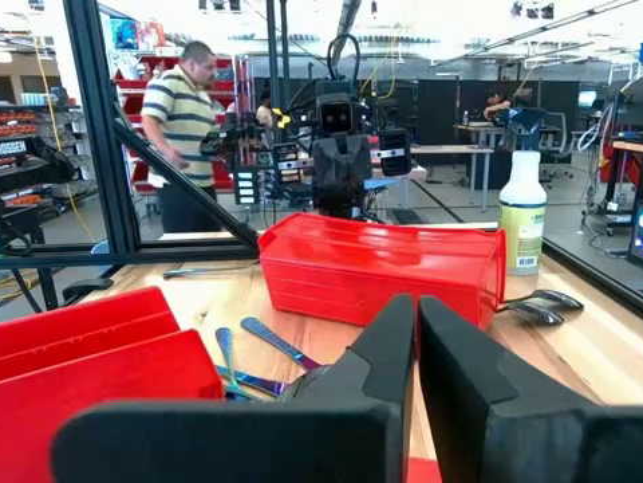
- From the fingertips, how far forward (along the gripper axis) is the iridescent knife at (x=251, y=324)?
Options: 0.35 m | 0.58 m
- 0.35 m
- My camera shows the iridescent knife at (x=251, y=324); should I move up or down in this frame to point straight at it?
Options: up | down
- down
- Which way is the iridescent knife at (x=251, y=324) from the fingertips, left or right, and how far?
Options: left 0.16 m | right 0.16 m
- left 0.16 m
